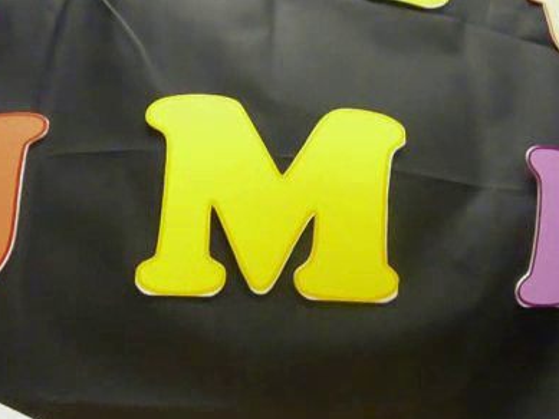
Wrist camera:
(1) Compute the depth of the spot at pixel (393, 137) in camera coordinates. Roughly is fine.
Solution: around 0.63 m
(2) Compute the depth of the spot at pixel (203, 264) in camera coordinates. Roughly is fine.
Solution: around 0.56 m
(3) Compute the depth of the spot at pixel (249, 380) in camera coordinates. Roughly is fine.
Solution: around 0.55 m
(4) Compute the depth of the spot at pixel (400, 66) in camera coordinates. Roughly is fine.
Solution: around 0.66 m
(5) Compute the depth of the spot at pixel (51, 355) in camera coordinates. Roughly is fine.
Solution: around 0.51 m
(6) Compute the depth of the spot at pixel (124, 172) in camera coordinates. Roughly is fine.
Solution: around 0.57 m
